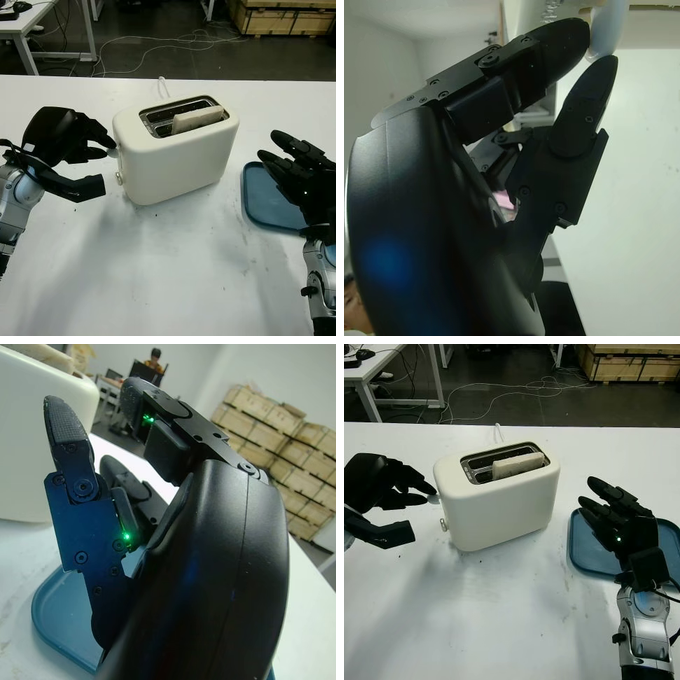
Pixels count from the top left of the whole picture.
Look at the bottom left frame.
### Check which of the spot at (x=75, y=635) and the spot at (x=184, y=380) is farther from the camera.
spot at (x=184, y=380)

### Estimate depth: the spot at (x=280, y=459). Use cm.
301.9

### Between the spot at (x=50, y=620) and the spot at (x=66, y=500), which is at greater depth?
spot at (x=50, y=620)

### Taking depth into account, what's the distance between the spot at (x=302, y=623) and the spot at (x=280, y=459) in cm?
306.8

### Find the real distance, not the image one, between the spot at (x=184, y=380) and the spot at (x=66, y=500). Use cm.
376.9

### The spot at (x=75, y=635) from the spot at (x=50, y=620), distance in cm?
2.4

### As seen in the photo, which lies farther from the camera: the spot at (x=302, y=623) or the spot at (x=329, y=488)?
spot at (x=329, y=488)

